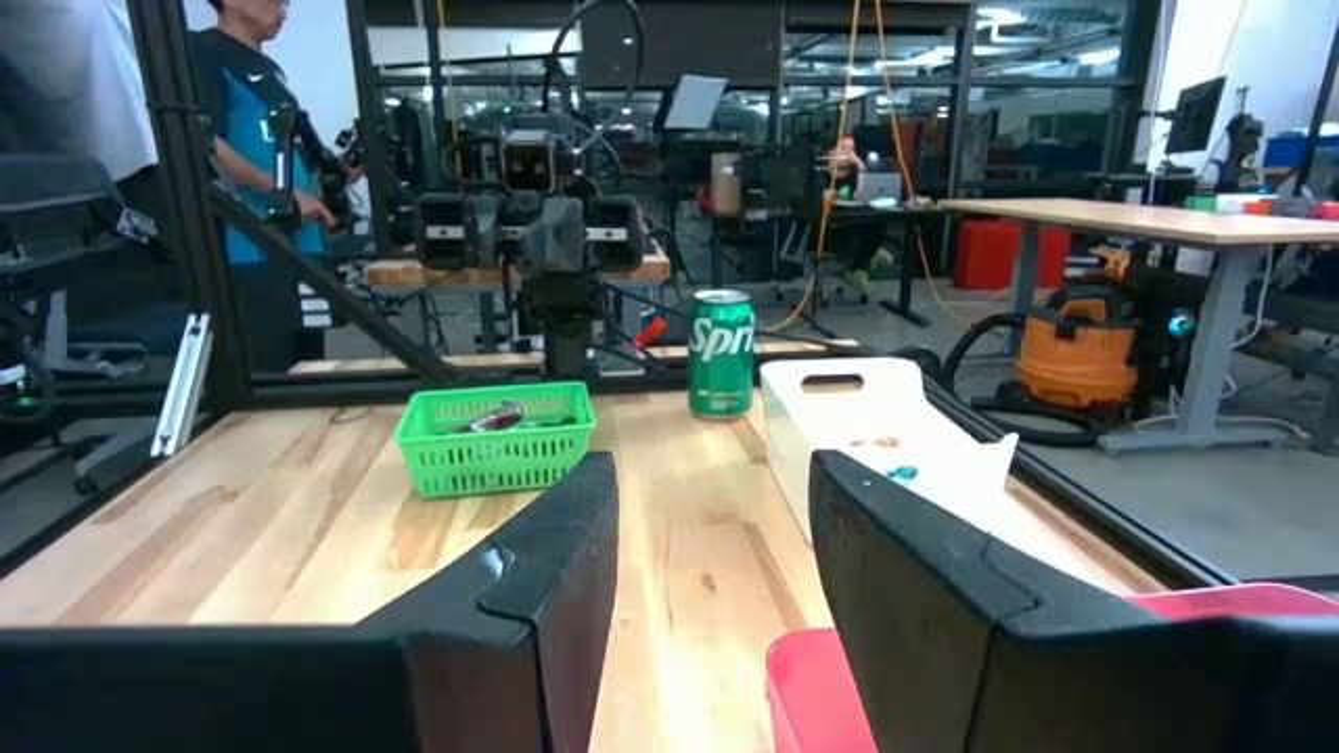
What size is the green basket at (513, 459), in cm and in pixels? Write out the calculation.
Real size ≈ 14.1 cm
Edges: (401, 447), (591, 432)
Size in the image = √((591 − 401)² + (447 − 432)²) = 191 px
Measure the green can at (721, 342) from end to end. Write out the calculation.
Real size ≈ 12.3 cm
Edges: (721, 291), (721, 417)
Size in the image = 417 − 291 = 126 px
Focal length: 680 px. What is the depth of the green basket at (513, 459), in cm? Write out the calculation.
Distance = focal length × real size / size in the image = 680 × 14.1 / 191 = 50.2 cm
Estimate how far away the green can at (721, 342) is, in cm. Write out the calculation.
Distance = focal length × real size / size in the image = 680 × 12.3 / 126 = 66.4 cm
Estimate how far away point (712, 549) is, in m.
0.46
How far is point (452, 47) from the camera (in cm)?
388.8
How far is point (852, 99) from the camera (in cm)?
441.3
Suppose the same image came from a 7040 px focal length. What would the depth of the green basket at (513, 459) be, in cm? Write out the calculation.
Distance = focal length × real size / size in the image = 7040 × 14.1 / 191 = 519.7 cm
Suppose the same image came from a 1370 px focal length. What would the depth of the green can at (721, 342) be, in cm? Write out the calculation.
Distance = focal length × real size / size in the image = 1370 × 12.3 / 126 = 133.7 cm
